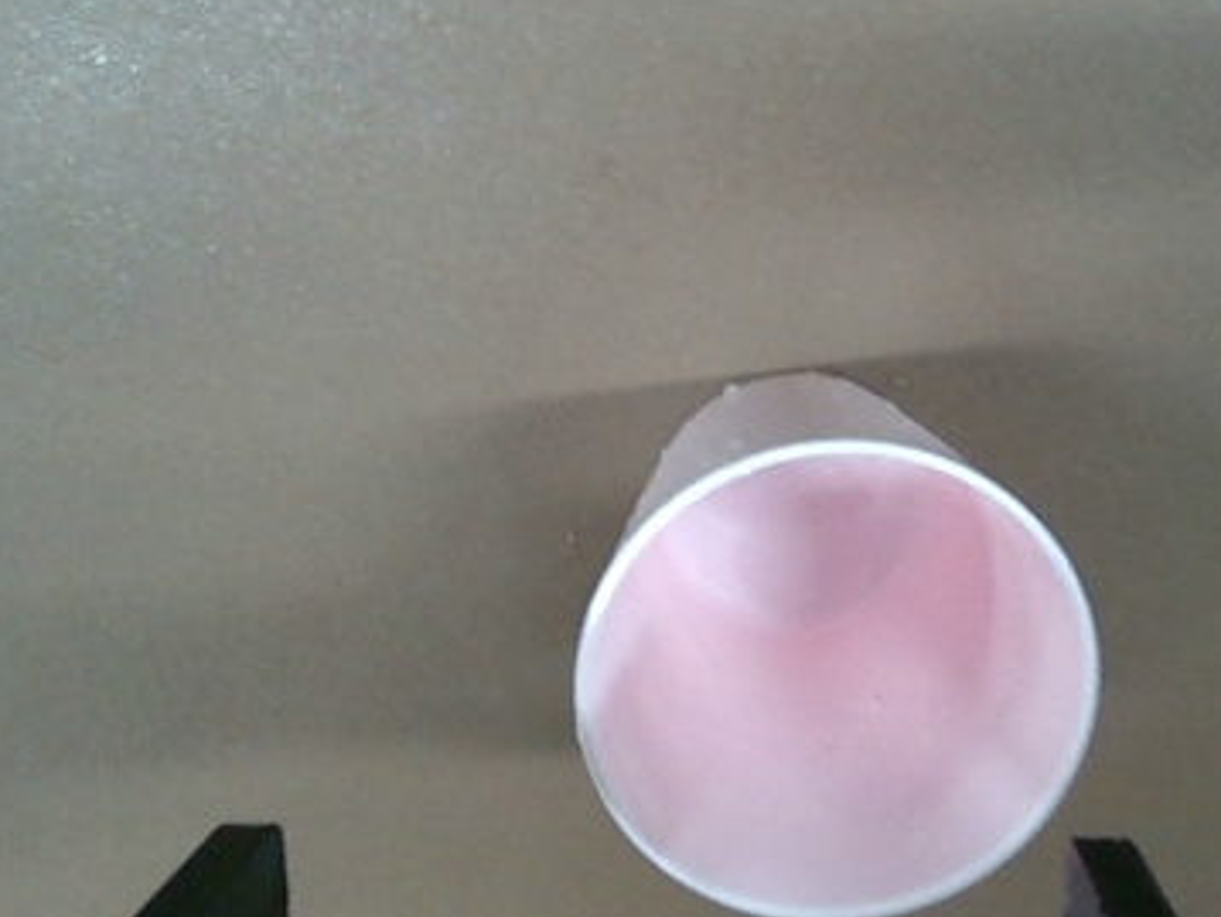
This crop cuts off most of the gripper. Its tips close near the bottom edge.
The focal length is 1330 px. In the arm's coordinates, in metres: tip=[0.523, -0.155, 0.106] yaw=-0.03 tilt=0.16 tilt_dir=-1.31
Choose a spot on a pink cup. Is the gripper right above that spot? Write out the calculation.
Pink cup: at (881, 615)
Spot straight below the gripper: (685, 595)
Error right in the image ≈ 0.039 m
Error up in the image ≈ -0.004 m
Image right, in the arm's axes = (cos(yaw), sin(yaw)) = (cos(-0.03), sin(-0.03)) = (1.000, -0.030)
Image up, in the arm's axes = (-sin(yaw), cos(yaw)) = (0.030, 1.000)
Move = error right · image right + error up · image up = 0.039 · (1.000, -0.030) + (-0.004) · (0.030, 1.000) = (0.039, -0.005) m
Goal = tip + move = (0.523, -0.155) + (0.039, -0.005) = (0.562, -0.160) m
Length of the move = √(0.039² + (-0.005)²) = 0.039 m
Lined up (within 0.02 m)? 0.039 ≥ 0.02, so no
